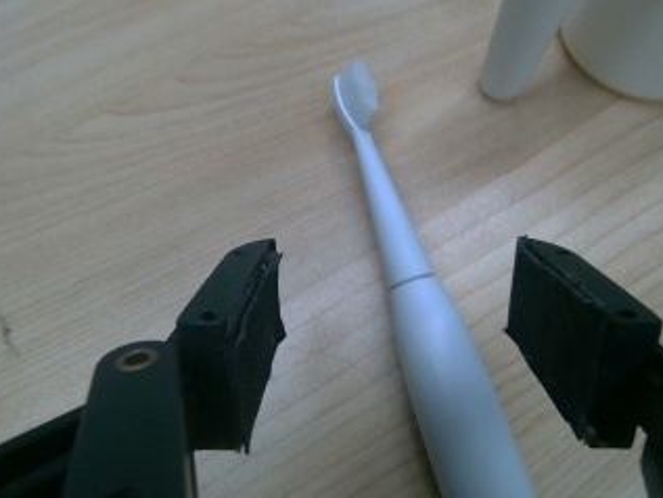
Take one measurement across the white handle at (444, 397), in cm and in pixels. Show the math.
Actual size ≈ 2.3 cm
Endpoints: (415, 409), (489, 381)
Size in pixels = √((489 − 415)² + (409 − 381)²) = 79 px
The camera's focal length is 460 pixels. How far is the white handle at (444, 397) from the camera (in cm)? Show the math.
Distance = focal length × actual size / size in pixels = 460 × 2.3 / 79 = 13.4 cm
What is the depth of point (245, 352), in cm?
7.7
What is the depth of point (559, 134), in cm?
17.2
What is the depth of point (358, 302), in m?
0.155
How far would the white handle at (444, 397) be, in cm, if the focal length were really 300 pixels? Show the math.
Distance = focal length × actual size / size in pixels = 300 × 2.3 / 79 = 8.7 cm
